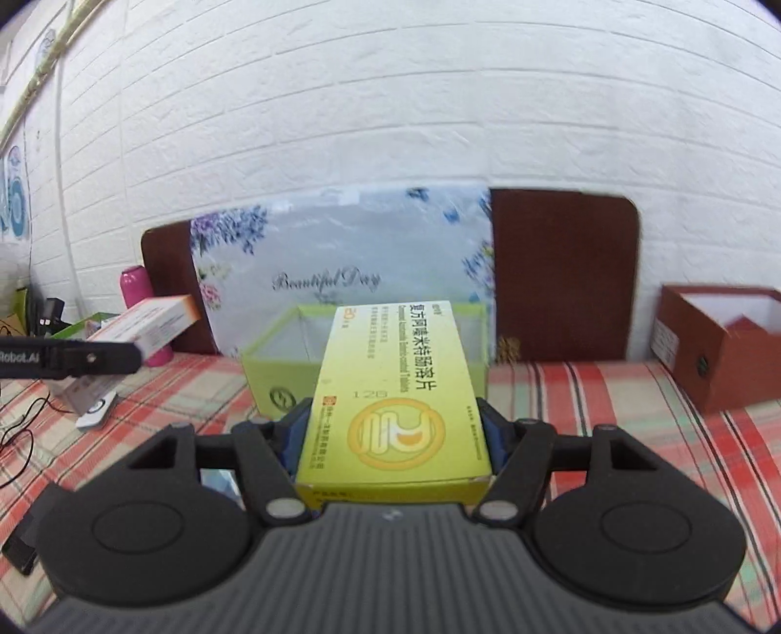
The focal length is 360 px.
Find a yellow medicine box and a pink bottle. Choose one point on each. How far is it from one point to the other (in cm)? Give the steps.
Yellow medicine box: pixel (394, 430), depth ≈ 11.2 cm
Pink bottle: pixel (134, 280), depth ≈ 53.8 cm
Gap in the image plane ≈ 47.6 cm
Depth gap = 53.8 - 11.2 = 42.6 cm
Straight-line distance = √(gap in the image plane² + depth gap²) = √(47.6² + 42.6²) = 63.9 cm
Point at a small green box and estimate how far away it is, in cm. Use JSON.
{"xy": [283, 362], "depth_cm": 37.7}
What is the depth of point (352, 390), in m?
0.129
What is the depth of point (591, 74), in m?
0.348
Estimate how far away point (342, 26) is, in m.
0.392
